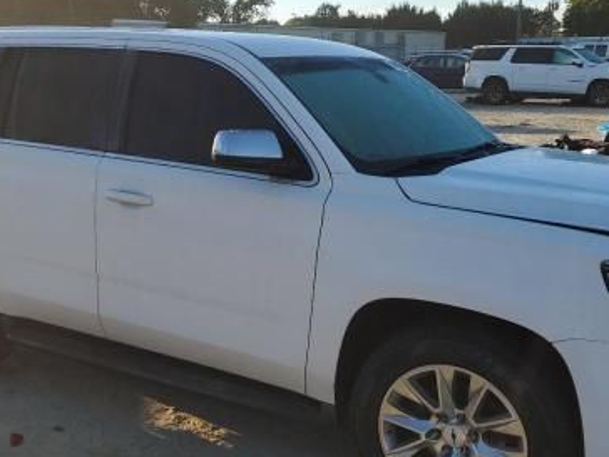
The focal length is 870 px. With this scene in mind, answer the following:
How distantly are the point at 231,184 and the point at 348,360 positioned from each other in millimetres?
875

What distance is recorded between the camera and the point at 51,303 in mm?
4318

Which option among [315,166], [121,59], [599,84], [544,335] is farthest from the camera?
[599,84]

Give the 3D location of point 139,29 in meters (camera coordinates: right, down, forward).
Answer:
(-0.85, -1.02, 4.50)

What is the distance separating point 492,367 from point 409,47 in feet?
248

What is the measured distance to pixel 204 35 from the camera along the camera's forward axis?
4.04 metres

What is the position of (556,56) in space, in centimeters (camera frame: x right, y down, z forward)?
(774, -528, 2692)

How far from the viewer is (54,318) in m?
4.38

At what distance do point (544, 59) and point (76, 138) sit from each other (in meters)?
24.8

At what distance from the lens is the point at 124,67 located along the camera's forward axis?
4.15 m

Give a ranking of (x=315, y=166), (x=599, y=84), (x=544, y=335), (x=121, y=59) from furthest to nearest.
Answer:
(x=599, y=84), (x=121, y=59), (x=315, y=166), (x=544, y=335)

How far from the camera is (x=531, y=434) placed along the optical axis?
9.80ft

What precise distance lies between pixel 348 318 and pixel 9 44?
8.33 ft

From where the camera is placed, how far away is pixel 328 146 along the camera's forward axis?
3480mm

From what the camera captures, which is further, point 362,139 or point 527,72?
point 527,72

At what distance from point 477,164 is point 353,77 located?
0.83 metres

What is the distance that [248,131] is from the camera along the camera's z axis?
135 inches

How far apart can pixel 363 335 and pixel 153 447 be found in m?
1.28

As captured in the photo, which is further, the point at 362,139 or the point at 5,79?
the point at 5,79

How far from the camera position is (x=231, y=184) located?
3623 millimetres

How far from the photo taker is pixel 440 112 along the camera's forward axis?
434cm

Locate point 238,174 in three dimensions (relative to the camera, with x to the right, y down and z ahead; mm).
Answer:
(-276, -222, 3632)

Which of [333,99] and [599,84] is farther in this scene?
[599,84]
